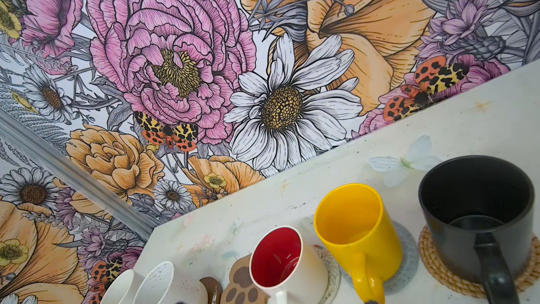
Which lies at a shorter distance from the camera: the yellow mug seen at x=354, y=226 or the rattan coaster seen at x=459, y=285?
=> The rattan coaster.
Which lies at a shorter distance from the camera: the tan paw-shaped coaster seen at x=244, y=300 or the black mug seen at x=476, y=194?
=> The black mug.
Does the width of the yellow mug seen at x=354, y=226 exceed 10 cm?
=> No.
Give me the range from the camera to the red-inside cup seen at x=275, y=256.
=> 35.9 cm.
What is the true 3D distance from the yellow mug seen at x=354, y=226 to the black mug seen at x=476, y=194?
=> 14.2 cm.
